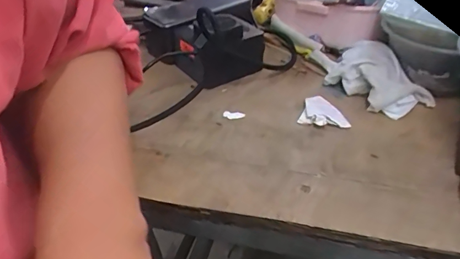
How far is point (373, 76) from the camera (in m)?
0.40
